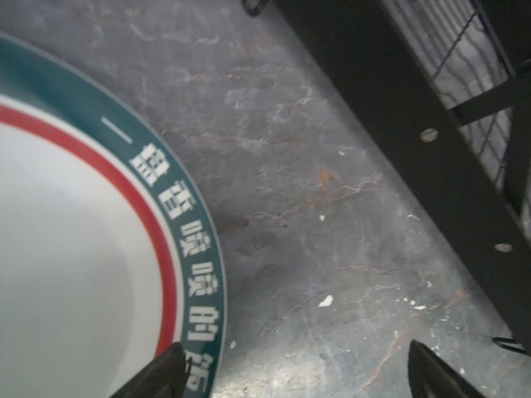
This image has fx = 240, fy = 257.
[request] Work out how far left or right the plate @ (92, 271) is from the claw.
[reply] 9.2 cm to the left or so.
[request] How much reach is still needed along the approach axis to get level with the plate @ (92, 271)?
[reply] Approximately 2.6 cm.
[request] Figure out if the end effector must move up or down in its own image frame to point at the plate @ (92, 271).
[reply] Up.
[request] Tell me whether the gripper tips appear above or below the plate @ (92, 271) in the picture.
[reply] In the picture, the gripper tips are below the plate @ (92, 271).
